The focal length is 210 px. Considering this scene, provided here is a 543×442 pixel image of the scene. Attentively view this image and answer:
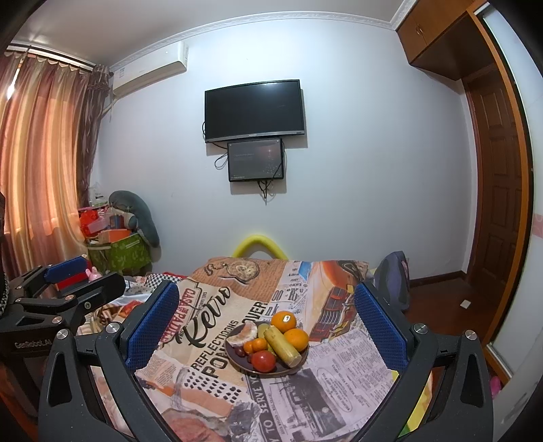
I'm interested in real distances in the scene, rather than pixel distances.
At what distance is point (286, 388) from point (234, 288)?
0.423 meters

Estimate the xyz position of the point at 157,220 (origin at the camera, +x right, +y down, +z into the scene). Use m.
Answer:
(-0.949, -0.044, 1.684)

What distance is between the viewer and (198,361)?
38.8 centimetres

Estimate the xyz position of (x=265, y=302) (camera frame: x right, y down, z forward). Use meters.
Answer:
(0.000, 0.253, 0.660)

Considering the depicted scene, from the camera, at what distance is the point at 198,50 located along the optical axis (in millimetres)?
1337

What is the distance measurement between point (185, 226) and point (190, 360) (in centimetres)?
140.3

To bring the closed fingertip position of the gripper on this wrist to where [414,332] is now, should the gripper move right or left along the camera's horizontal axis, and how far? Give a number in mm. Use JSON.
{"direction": "right", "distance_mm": 61}

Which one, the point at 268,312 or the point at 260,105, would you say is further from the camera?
the point at 260,105

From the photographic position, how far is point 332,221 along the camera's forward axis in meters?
1.519

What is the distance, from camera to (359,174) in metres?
1.421

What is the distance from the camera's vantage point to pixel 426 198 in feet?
4.513

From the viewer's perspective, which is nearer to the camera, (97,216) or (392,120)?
(392,120)

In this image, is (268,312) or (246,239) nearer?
(268,312)

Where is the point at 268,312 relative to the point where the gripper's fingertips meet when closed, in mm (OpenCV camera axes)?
(7, 229, 475)

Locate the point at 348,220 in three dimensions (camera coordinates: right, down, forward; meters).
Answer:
(0.626, -0.037, 1.502)

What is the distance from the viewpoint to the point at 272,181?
4.968ft

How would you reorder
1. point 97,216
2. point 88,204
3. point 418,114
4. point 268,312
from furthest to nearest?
point 88,204 > point 97,216 > point 418,114 > point 268,312

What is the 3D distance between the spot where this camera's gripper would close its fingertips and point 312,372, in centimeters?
37.5

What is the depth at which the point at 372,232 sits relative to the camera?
149.5 cm

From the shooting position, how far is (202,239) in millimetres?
1671

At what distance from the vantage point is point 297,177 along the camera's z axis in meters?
1.485

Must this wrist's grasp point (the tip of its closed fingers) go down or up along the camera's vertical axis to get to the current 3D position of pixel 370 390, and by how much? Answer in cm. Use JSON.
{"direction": "down", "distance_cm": 28.6}

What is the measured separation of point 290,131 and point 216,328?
130.0 centimetres

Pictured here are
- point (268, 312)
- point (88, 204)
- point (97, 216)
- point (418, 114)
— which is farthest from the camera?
point (88, 204)

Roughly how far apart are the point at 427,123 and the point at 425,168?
1.338ft

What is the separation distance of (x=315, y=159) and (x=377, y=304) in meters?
1.481

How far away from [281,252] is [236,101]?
120.3 centimetres
